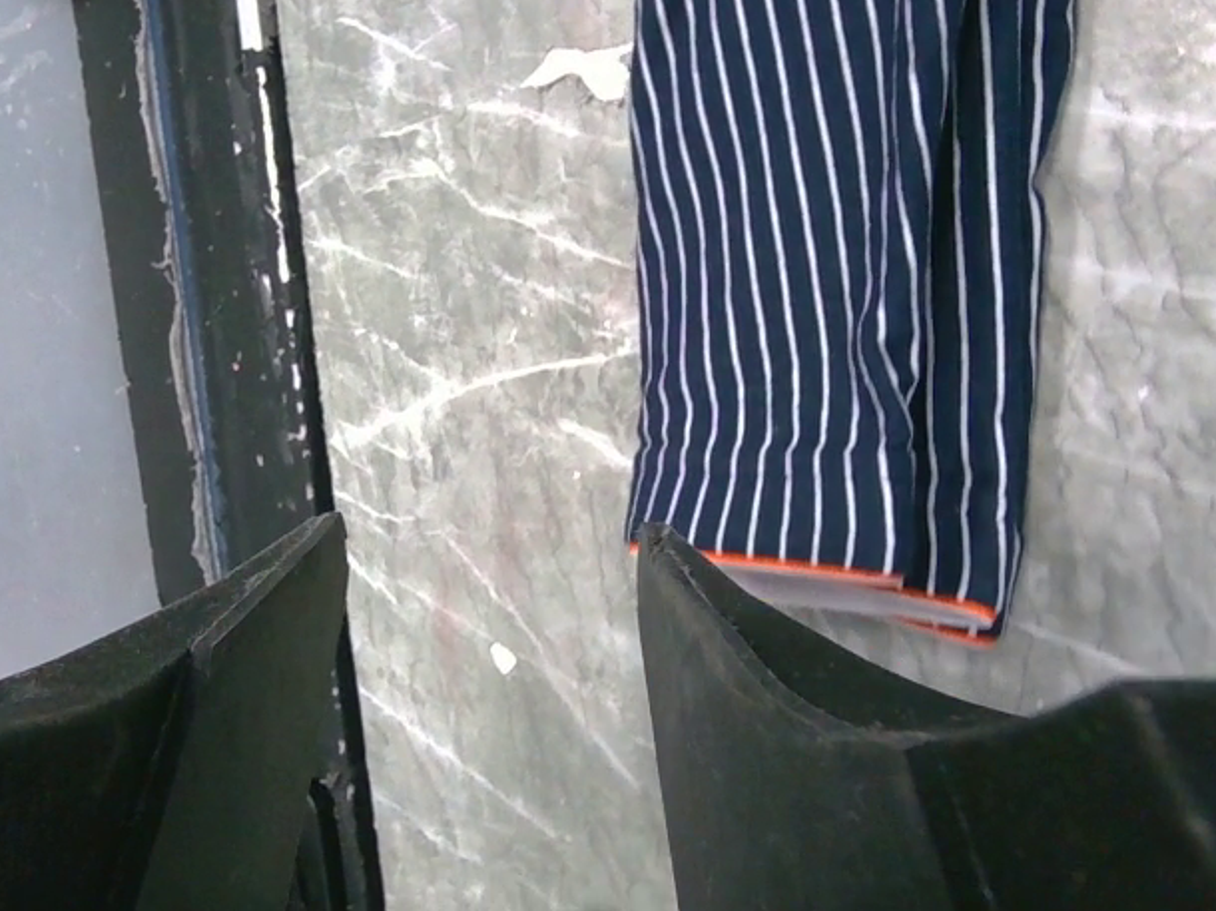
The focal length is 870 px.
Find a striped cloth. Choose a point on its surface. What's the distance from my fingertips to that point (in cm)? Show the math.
Where the fingertips would meet: pixel (484, 543), depth: about 14.9 cm
Striped cloth: pixel (852, 80), depth: about 18.2 cm
Ahead = object depth - fingertip depth = 18.2 - 14.9 = 3.3 cm
Right of the fingertips: about 7.7 cm
Down from the fingertips: about -9.4 cm
Total distance = sqrt(ahead^2 + right^2 + down^2) = sqrt(3.3^2 + 7.7^2 + (-9.4)^2) = 12.6 cm
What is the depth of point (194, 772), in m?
0.082
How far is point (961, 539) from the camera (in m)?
0.177
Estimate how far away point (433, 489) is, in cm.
28.6
